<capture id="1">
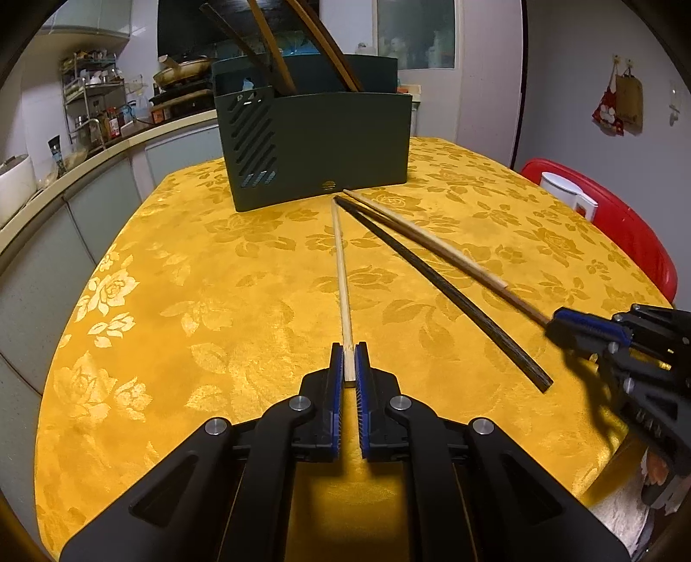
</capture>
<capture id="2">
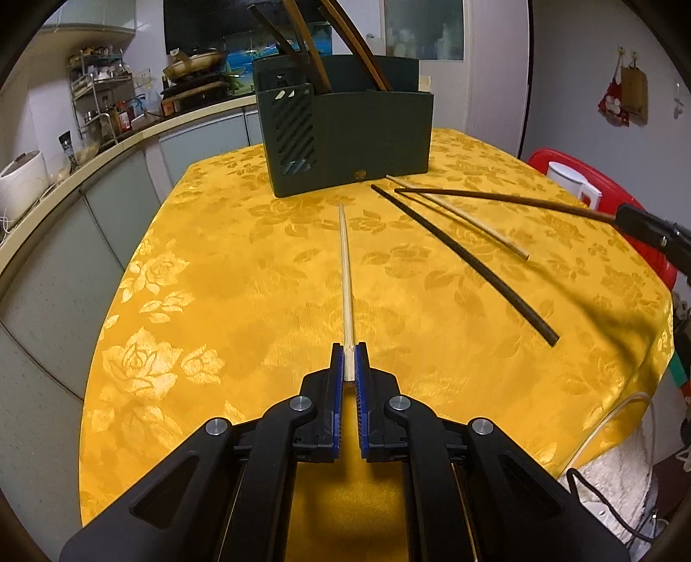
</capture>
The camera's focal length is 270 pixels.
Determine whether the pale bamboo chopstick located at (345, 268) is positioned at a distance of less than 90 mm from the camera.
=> No
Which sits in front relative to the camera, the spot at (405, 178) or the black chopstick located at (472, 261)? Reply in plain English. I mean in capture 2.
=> Between the spot at (405, 178) and the black chopstick located at (472, 261), the one closer to the camera is the black chopstick located at (472, 261).
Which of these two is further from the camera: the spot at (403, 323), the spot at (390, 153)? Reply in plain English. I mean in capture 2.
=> Of the spot at (403, 323) and the spot at (390, 153), the camera is farther from the spot at (390, 153).
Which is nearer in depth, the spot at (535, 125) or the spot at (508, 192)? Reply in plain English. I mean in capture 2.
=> Measured from the camera, the closer of the spot at (535, 125) and the spot at (508, 192) is the spot at (508, 192).
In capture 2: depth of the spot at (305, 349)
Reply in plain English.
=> From the lens, the spot at (305, 349) is about 150 mm away.
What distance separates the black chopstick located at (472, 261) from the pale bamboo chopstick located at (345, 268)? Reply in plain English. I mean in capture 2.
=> Between the black chopstick located at (472, 261) and the pale bamboo chopstick located at (345, 268), the distance is 101 mm.
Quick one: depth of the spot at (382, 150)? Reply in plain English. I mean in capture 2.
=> The image puts the spot at (382, 150) at a depth of 289 mm.
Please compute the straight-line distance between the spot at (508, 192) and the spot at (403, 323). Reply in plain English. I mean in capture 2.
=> The straight-line distance between the spot at (508, 192) and the spot at (403, 323) is 277 mm.
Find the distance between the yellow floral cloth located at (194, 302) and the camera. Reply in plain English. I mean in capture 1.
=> The z-distance from the camera to the yellow floral cloth located at (194, 302) is 162 mm.
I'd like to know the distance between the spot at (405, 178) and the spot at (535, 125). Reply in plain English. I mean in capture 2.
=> Measured in 3D, the distance from the spot at (405, 178) to the spot at (535, 125) is 2228 mm.
